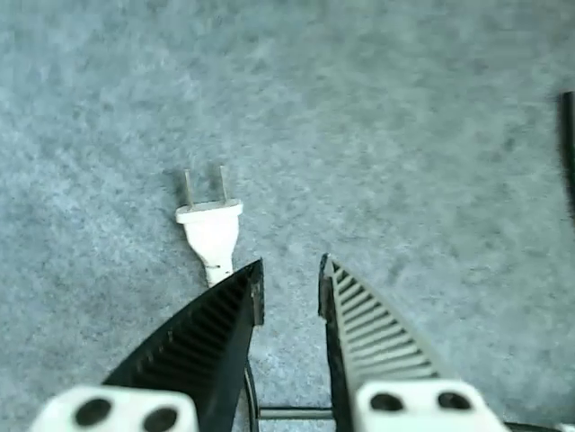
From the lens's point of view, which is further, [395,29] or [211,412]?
[395,29]

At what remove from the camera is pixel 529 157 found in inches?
6.78

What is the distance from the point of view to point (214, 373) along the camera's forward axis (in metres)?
0.086

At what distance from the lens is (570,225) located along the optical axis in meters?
0.182

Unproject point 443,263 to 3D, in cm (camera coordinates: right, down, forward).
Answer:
(6.8, 2.0, 17.8)

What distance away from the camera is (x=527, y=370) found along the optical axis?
0.640ft

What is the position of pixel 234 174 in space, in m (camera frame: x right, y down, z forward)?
(-0.021, -0.017, 0.160)

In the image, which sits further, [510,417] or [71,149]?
[510,417]

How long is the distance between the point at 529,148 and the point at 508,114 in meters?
0.018

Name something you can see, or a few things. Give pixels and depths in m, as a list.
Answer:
- grey carpeted counter [404,135]: 0.164 m
- white two-prong plug [208,229]: 0.154 m

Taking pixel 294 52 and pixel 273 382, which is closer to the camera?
pixel 294 52

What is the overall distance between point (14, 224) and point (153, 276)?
0.055 meters

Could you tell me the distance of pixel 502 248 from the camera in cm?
18.0

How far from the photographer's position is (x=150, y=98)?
151 millimetres

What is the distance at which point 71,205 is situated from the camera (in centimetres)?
15.6

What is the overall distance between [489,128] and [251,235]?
10.7 centimetres

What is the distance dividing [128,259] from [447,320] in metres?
0.141

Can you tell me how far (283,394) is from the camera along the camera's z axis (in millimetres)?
183
